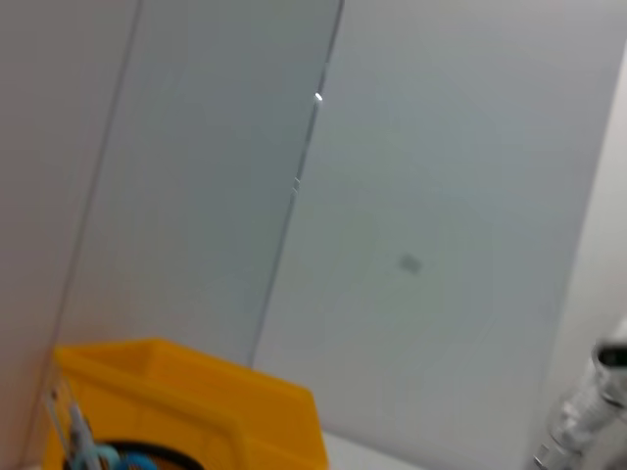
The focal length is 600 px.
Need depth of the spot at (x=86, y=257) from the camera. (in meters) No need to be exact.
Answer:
0.55 meters
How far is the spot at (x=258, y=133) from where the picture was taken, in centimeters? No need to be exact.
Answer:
77 centimeters
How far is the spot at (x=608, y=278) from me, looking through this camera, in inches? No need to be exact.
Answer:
93 inches
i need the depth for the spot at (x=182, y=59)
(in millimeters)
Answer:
608 millimeters
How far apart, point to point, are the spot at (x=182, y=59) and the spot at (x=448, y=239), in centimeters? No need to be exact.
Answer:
43 centimeters
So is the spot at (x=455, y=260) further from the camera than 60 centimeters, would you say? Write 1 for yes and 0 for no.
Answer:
1
